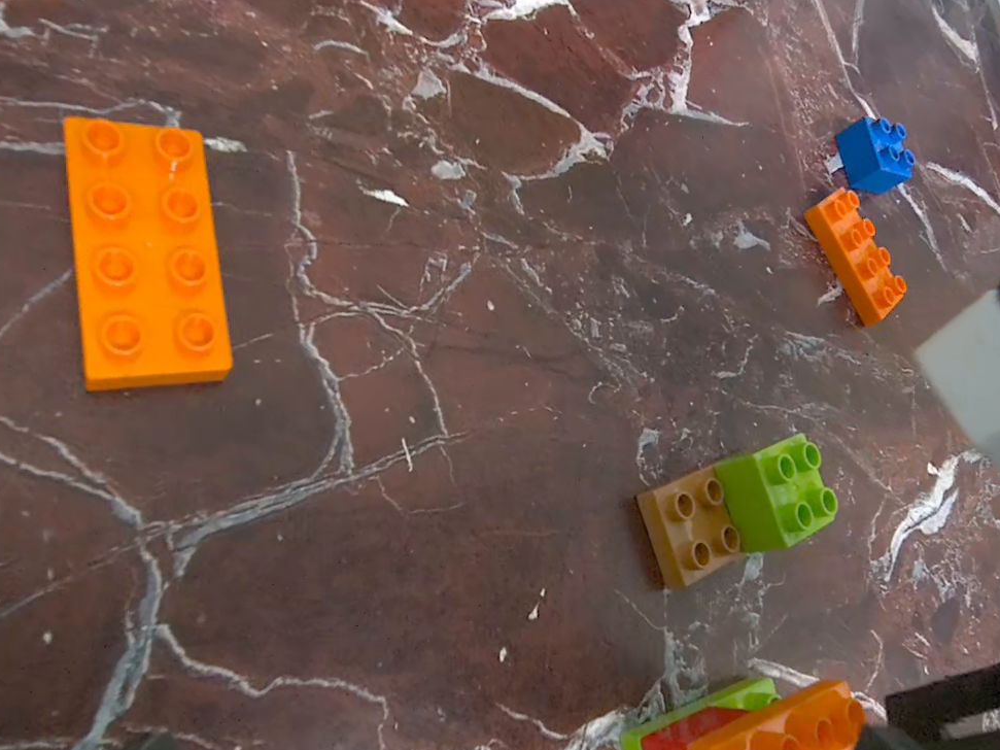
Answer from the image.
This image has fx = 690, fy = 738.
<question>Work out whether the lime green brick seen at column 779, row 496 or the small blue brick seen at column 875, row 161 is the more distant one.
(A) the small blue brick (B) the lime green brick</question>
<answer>(A) the small blue brick</answer>
